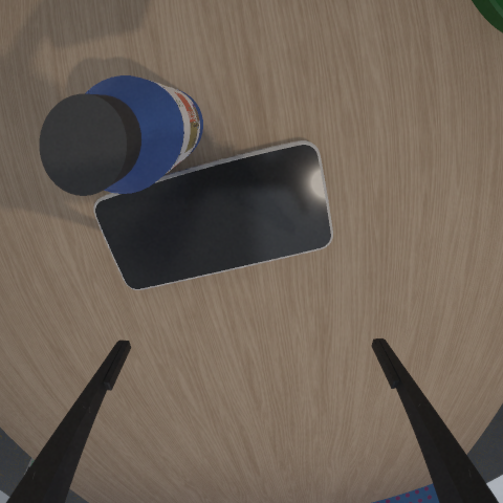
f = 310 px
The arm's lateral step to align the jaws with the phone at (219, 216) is 0.019 m to the left.
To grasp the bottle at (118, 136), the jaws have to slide left.
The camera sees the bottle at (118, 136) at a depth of 0.074 m.
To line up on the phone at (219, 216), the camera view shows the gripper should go up.
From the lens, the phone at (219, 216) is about 0.184 m away.
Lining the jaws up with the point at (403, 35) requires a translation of 0.095 m to the right and 0.150 m up.
